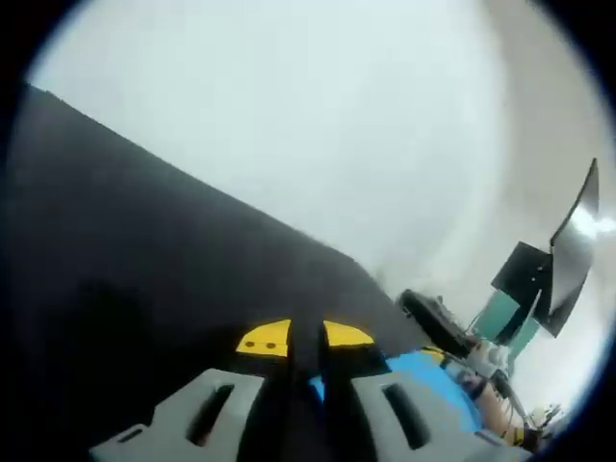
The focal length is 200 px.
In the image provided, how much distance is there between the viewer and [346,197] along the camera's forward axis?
21.22 inches

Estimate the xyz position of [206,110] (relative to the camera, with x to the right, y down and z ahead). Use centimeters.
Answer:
(-18.7, -21.4, 27.8)

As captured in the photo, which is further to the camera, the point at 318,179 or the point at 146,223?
the point at 318,179

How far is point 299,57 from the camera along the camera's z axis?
0.921ft

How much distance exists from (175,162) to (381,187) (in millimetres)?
534

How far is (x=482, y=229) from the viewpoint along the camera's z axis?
1.346m

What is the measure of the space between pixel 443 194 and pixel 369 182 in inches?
18.31

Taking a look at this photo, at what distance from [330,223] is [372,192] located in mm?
152

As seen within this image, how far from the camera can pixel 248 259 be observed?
0.738ft

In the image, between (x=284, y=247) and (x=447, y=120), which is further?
(x=447, y=120)

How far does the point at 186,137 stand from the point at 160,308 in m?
0.320

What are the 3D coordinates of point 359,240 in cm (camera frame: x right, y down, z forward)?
(15.8, 3.0, 66.8)

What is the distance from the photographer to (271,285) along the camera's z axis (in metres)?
0.214

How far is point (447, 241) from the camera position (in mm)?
1032

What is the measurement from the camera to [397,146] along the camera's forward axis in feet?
1.660

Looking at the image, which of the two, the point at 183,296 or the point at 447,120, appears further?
the point at 447,120

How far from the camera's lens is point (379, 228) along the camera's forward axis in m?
0.678

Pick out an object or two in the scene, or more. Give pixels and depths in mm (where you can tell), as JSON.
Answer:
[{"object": "black table", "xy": [144, 269], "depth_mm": 109}, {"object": "dark panel", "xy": [575, 248]}]
